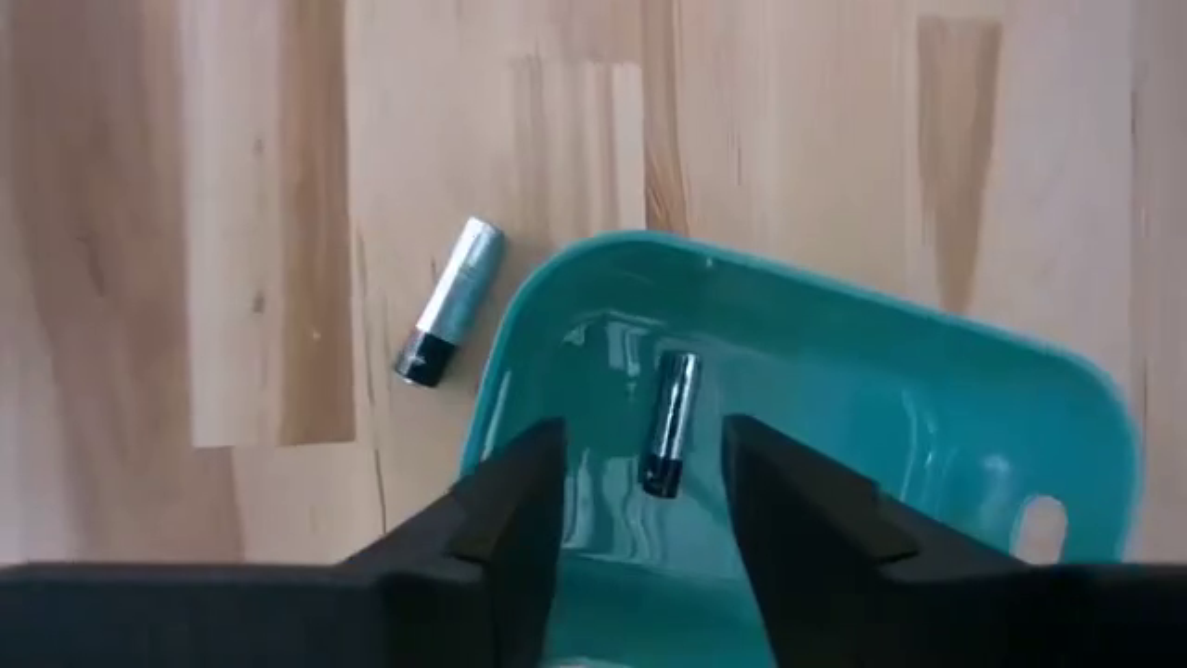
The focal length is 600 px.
<question>The silvery battery near column 449, row 327 — real length? In cm, please.</question>
<answer>5.0 centimetres</answer>
<question>Can you tell whether the silvery battery near column 449, row 327 is broader than 2.9 centimetres? Write 1 for yes and 0 for no.</question>
<answer>0</answer>
<question>From the camera's point of view, is the teal bin near column 891, row 427 or the silvery battery near column 449, row 327 farther away?</question>
<answer>the teal bin</answer>
